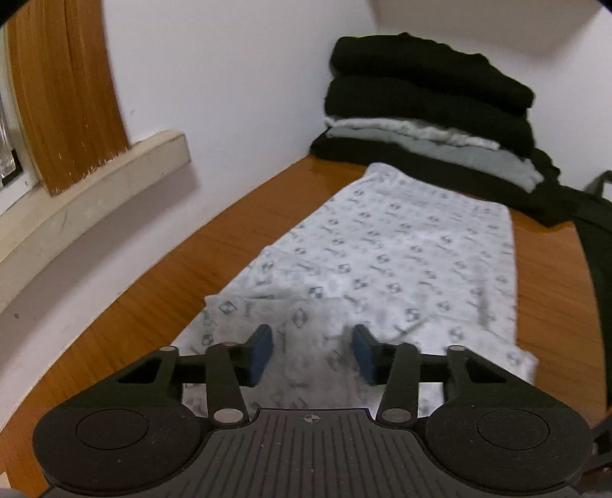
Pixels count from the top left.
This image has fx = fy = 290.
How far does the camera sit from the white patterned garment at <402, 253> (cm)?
23.8
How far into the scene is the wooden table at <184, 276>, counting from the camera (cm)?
23.9
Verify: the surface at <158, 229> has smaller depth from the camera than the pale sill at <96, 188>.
no
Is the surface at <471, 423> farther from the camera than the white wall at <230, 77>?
no
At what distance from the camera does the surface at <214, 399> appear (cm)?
6.6
